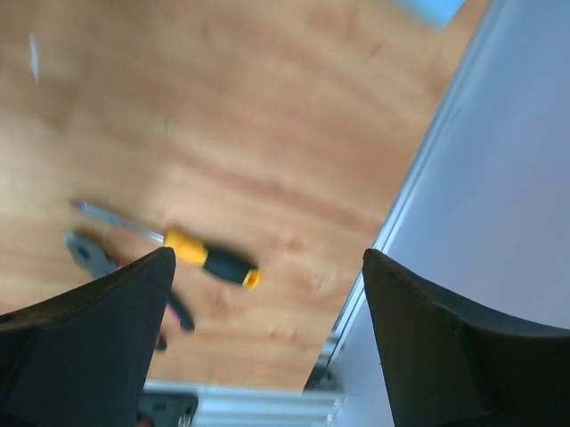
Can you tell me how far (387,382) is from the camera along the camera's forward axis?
115mm

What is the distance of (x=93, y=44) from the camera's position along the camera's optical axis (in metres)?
0.277

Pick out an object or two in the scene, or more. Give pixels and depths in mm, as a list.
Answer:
- wall (499, 178): 374 mm
- pliers (99, 262): 319 mm
- screwdriver (199, 256): 339 mm

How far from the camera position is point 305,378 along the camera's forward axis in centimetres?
47.0

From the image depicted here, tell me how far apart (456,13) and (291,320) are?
0.394m

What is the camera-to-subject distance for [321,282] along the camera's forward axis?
42.5 cm

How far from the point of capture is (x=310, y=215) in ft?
1.279

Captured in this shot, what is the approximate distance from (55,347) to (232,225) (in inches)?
11.52

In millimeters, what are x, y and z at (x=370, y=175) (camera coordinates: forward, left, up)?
(397, -100, 41)

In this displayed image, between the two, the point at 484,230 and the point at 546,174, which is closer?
the point at 546,174

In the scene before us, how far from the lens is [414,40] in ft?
1.183

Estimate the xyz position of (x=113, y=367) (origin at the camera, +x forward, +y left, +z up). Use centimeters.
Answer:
(9.7, 4.8, -4.4)

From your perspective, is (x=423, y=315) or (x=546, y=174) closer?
(x=423, y=315)

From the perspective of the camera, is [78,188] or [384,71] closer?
[78,188]

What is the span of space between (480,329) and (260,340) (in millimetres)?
391

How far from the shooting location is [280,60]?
1.069ft

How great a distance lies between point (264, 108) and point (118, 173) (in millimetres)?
149

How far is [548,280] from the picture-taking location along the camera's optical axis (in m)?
0.308
